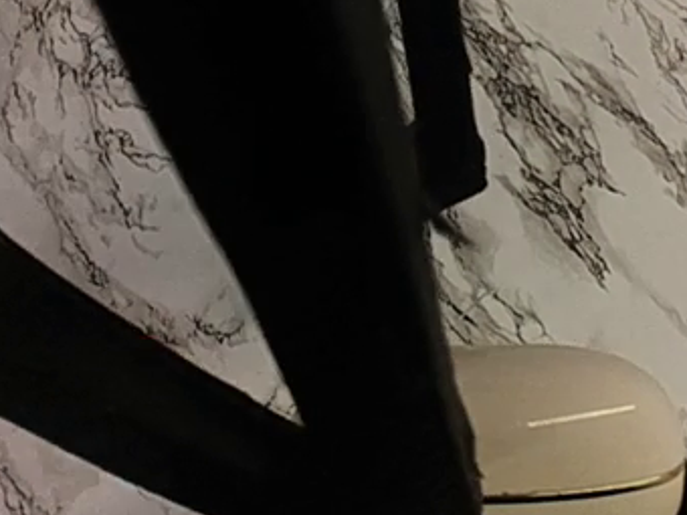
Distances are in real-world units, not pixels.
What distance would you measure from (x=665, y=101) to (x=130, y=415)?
1.326 ft

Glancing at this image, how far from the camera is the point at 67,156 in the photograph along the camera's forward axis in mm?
274

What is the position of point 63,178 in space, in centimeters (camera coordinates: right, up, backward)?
(-11.5, 2.9, -26.9)

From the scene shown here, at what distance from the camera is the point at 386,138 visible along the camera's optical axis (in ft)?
0.114

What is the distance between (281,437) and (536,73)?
0.341m

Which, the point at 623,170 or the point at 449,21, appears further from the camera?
the point at 623,170

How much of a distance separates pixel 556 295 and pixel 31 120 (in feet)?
0.805

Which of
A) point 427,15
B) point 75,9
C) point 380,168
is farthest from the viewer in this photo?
point 75,9

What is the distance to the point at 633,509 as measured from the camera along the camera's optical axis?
0.076m

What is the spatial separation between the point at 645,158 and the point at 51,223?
0.302 m

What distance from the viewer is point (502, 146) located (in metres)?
0.333

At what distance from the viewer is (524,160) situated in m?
0.333

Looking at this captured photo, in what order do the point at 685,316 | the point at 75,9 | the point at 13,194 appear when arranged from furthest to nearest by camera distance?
1. the point at 685,316
2. the point at 75,9
3. the point at 13,194

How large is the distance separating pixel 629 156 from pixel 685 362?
11.7cm

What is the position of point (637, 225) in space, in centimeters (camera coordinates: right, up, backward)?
(15.1, 1.5, -33.6)

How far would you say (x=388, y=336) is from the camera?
42 mm

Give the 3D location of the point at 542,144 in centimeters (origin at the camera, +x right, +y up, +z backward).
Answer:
(10.1, 5.7, -34.0)

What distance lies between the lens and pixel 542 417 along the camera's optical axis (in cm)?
8.1

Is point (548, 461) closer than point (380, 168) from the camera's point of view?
No

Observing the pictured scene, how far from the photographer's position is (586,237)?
326mm

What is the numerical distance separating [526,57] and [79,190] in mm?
242

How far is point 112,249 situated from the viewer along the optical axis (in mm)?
265

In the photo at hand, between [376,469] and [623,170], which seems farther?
[623,170]
